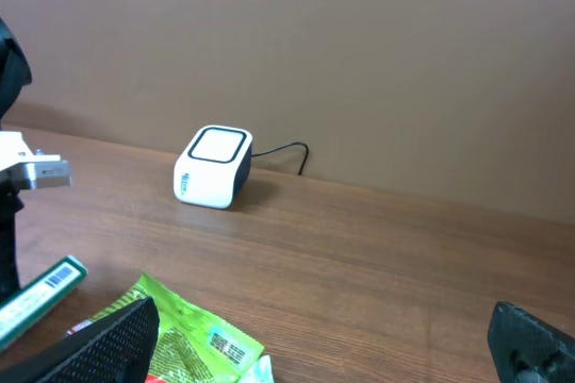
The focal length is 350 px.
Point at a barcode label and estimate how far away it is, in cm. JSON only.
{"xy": [222, 342], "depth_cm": 26.5}
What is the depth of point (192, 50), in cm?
58.7
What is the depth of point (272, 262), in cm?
40.6
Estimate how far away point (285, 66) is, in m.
0.571
